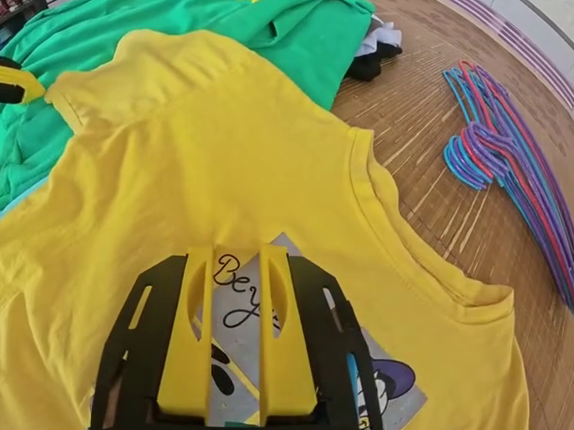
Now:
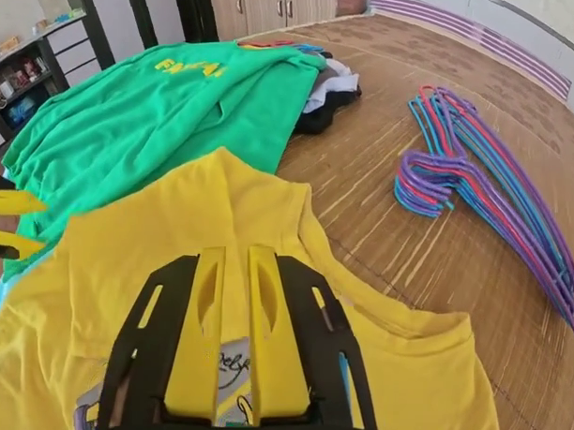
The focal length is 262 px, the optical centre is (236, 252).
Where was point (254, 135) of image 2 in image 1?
[309, 65]
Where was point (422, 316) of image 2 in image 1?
[474, 285]
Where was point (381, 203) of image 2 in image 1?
[433, 166]
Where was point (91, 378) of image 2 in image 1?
hidden
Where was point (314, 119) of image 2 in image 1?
[364, 65]
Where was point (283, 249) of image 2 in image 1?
[355, 197]
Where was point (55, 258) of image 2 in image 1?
[51, 187]
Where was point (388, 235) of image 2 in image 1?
[442, 199]
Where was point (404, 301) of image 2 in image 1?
[460, 267]
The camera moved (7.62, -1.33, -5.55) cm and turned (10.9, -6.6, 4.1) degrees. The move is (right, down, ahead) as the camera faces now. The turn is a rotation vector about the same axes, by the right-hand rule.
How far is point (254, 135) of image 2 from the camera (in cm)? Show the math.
In image 1: (309, 65)
Lens distortion: too large to triangulate
Depth ≈ 33.4 cm
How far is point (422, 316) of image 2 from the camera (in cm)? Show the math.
In image 1: (474, 285)
Lens distortion: too large to triangulate
Depth ≈ 21.0 cm
